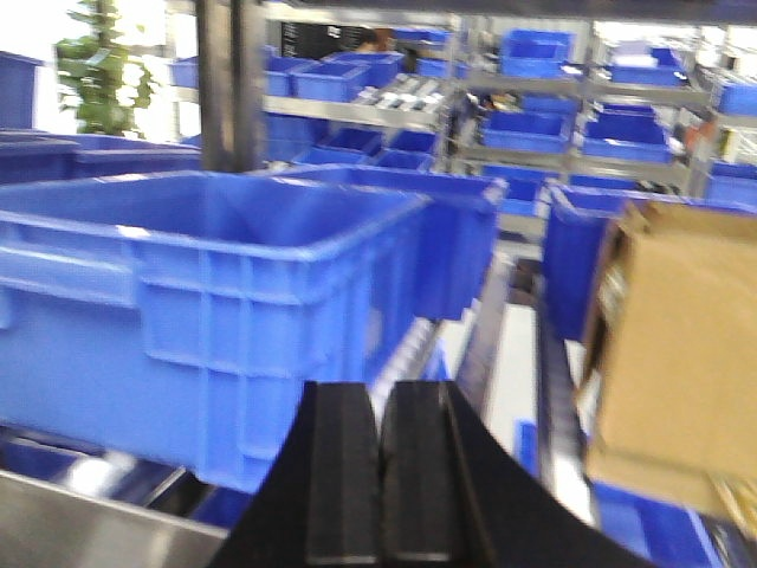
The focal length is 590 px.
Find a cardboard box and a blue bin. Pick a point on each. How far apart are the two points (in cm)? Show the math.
Cardboard box: at (671, 328), depth ≈ 41.0 cm
Blue bin: at (17, 70), depth ≈ 126.8 cm
Offset in the image plane ≈ 107.8 cm
Depth offset = 126.8 − 41.0 = 85.8 cm
Distance = √(offset in the image plane² + depth offset²) = √(107.8² + 85.8²) = 137.8 cm
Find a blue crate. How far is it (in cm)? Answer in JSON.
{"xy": [182, 298], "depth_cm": 37.2}
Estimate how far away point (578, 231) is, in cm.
73.2
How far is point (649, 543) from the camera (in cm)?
108.6
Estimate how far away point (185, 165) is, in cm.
109.7
